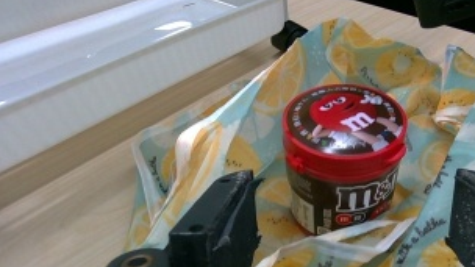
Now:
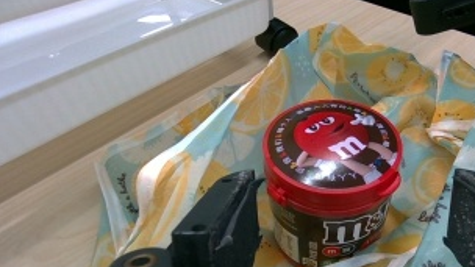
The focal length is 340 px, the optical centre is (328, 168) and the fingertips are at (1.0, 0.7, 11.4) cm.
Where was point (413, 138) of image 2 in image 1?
[419, 124]
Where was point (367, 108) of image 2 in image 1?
[376, 90]
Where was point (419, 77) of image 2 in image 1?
[425, 70]
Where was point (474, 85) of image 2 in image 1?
out of view
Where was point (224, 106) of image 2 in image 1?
[248, 86]
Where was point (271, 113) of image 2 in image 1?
[288, 96]
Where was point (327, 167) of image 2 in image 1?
[340, 138]
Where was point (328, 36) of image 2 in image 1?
[340, 31]
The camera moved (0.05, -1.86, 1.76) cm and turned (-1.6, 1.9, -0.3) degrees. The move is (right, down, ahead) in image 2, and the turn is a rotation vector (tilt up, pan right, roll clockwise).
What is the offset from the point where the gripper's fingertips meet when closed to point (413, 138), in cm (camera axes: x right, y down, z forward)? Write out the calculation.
Match in image 1: (419, 124)
Lens distortion: small
Corrected for the turn = (419, 124) rotated by (1.6, -1.9, 0.3) degrees = (408, 115)
Shift in y = 115 - 138 = -23 px
Pixels from centre = 115 - 168 = -53 px
Depth = (focal length * move down - pixels from centre * move ahead) / shift = (340 * (-1.86) - (-53) * 1.76) / (-23) = (-632.4 - (-93.28)) / (-23) = -539.12 / (-23) = 23.4 cm
Right of the camera = (x - centre x) * depth / focal length = (413 - 328) * 23.4 / 340 = 5.8 cm
Down from the camera = (y - centre y) * depth / focal length = (138 - 168) * 23.4 / 340 = -2.1 cm
From the fingertips = (right, down, depth) - fingertips = (5.8, -2.1, 23.4) - (1.0, 0.7, 11.4) = (4.8, -2.8, 12.0) cm
Is that point where the fingertips would close? no
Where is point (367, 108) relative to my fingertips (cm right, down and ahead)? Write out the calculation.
Match in image 1: (376, 90)
Lens distortion: small
Corrected for the turn = (376, 90) rotated by (1.6, -1.9, 0.3) degrees = (365, 81)
Shift in y = 81 - 108 = -27 px
Pixels from centre = 81 - 168 = -87 px
Depth = (focal length * move down - pixels from centre * move ahead) / shift = (340 * (-1.86) - (-87) * 1.76) / (-27) = (-632.4 - (-153.12)) / (-27) = -479.28 / (-27) = 17.8 cm
Right of the camera = (x - centre x) * depth / focal length = (367 - 328) * 17.8 / 340 = 2.0 cm
Down from the camera = (y - centre y) * depth / focal length = (108 - 168) * 17.8 / 340 = -3.1 cm
From the fingertips = (right, down, depth) - fingertips = (2.0, -3.1, 17.8) - (1.0, 0.7, 11.4) = (1.0, -3.8, 6.4) cm
Is that point where the fingertips would close? no
